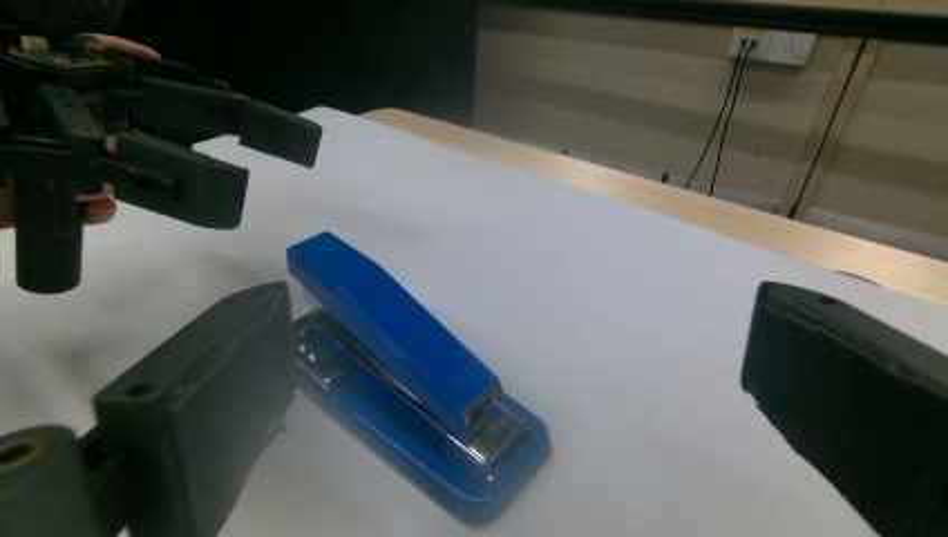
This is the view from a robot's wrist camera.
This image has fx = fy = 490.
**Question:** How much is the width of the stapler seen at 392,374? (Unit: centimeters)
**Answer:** 5.8cm.

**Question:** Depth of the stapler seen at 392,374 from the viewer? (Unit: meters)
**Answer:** 0.189m.

